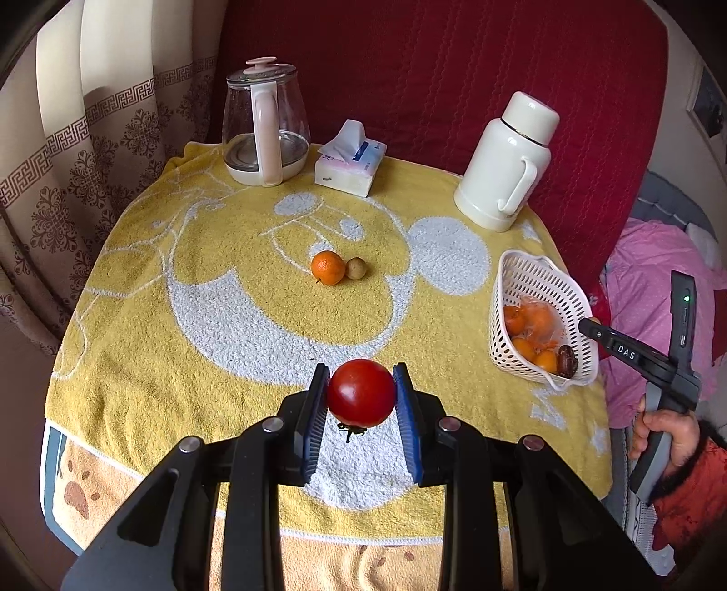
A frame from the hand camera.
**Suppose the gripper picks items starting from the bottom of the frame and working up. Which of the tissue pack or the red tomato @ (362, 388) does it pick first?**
the red tomato

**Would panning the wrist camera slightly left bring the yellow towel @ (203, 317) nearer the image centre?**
yes

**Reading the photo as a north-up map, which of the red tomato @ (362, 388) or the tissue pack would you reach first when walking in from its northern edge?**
the tissue pack

